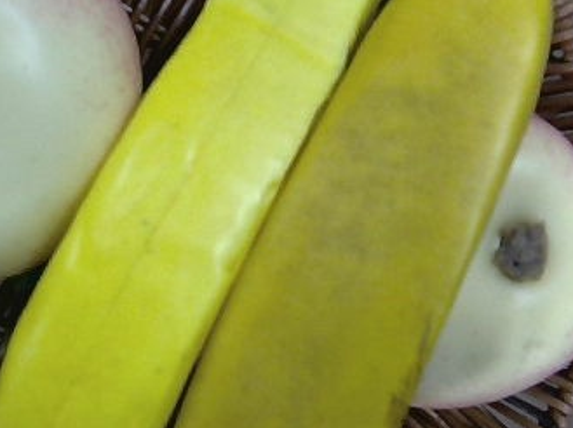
the spot at (267, 247) camera distance = 15 cm
the spot at (331, 204) camera distance = 15 cm
the spot at (288, 113) camera distance = 16 cm
the spot at (133, 204) camera distance = 15 cm
